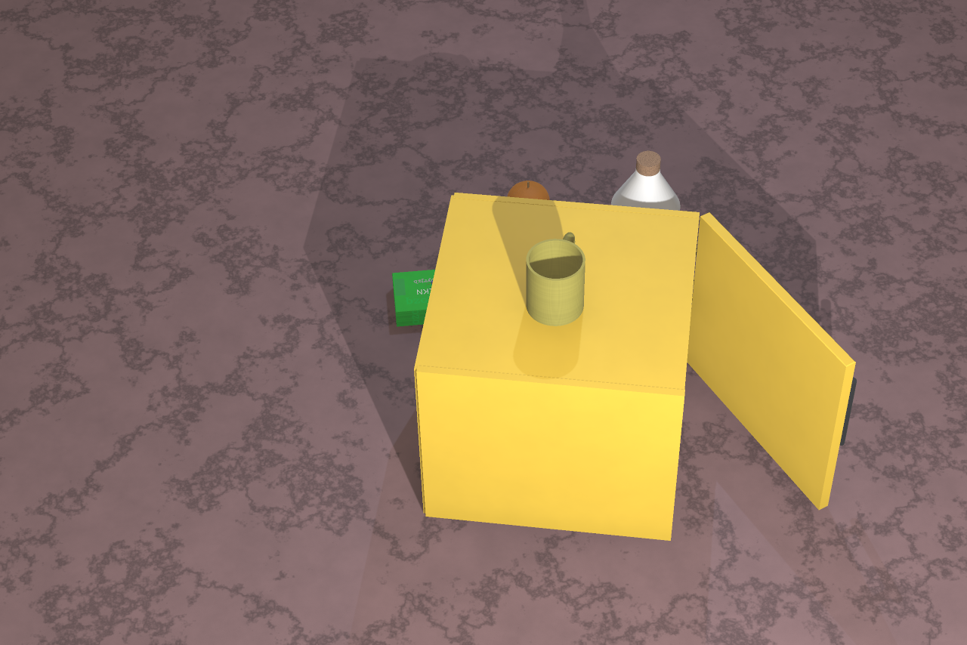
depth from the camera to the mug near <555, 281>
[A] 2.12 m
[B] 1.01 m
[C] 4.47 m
A
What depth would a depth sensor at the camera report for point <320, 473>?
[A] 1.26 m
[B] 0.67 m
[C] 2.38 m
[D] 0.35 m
C
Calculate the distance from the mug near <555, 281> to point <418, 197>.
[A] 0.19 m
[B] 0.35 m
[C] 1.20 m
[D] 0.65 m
D
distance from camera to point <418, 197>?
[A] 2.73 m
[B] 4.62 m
A
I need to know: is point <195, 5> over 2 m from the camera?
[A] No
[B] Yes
B
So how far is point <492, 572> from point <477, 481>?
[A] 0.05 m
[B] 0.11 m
B
